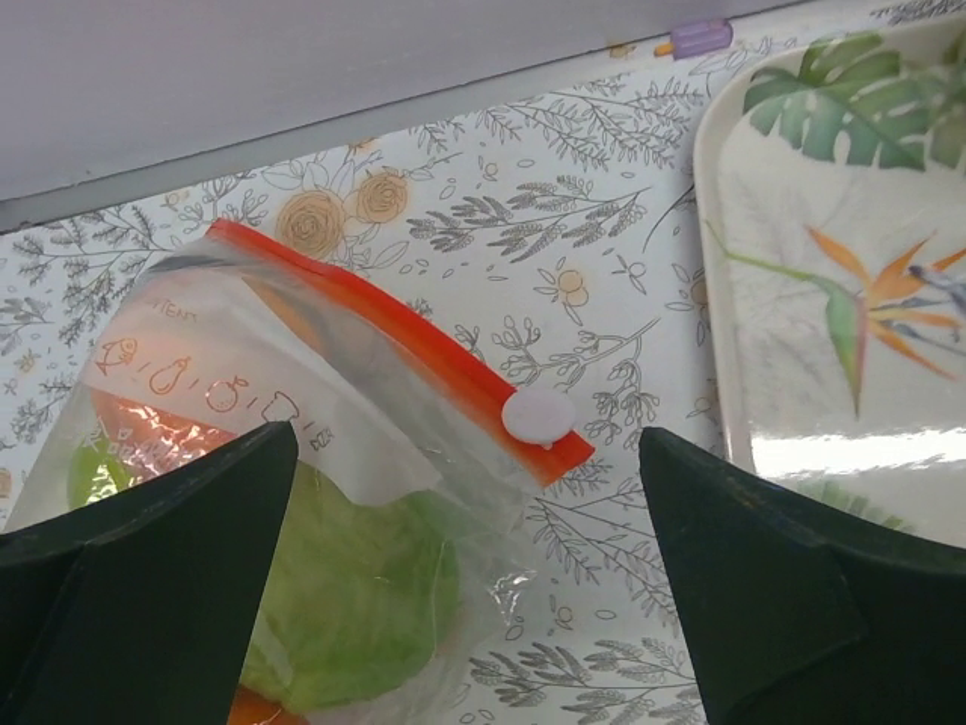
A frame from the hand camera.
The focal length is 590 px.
Query: How much reach is still needed along the approach axis to get level with the tray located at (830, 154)?
Options: 8cm | 14cm
Result: 14cm
Query: Left of the end effector or right of it, where's the tray?
Options: left | right
Result: right
